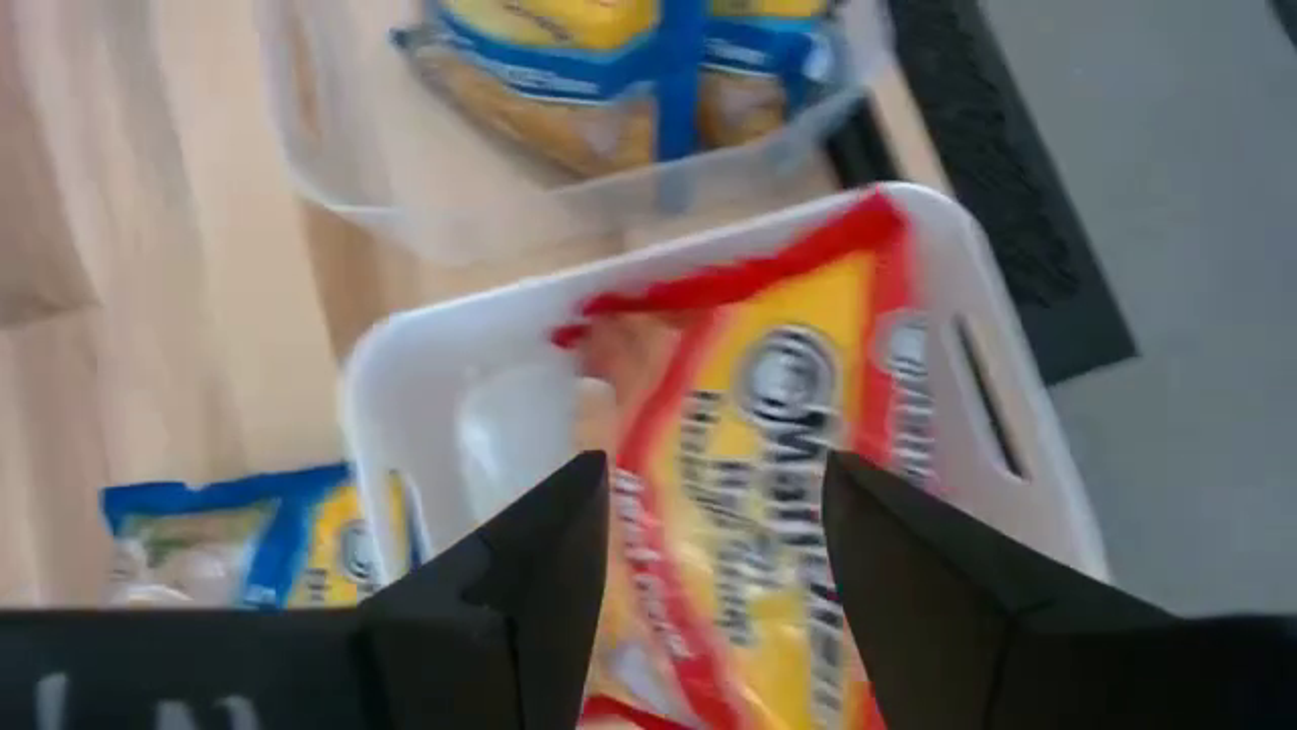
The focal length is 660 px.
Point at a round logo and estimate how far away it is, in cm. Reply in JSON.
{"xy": [785, 384], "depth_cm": 17.3}
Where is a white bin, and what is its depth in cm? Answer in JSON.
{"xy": [461, 384], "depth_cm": 26.8}
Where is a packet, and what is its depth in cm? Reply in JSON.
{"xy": [570, 71], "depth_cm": 22.1}
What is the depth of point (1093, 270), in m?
0.58
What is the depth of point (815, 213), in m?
0.21
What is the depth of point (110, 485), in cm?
26.2
